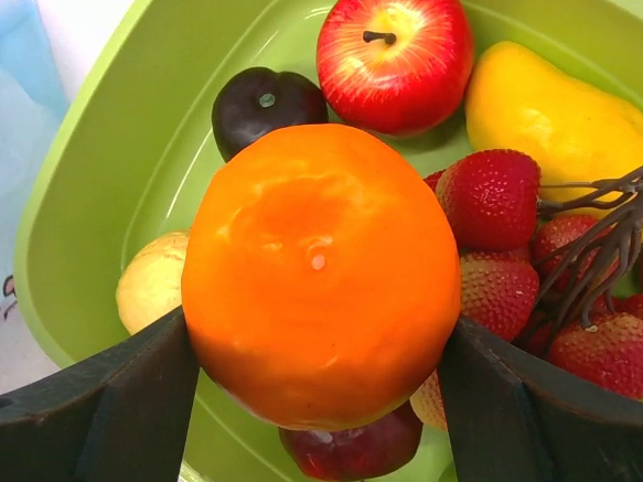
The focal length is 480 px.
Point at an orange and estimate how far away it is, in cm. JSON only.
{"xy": [322, 274], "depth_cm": 10.7}
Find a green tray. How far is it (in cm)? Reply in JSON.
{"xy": [130, 165], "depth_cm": 27.6}
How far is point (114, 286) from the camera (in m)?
0.288
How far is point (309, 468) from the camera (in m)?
0.226
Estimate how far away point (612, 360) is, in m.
0.175
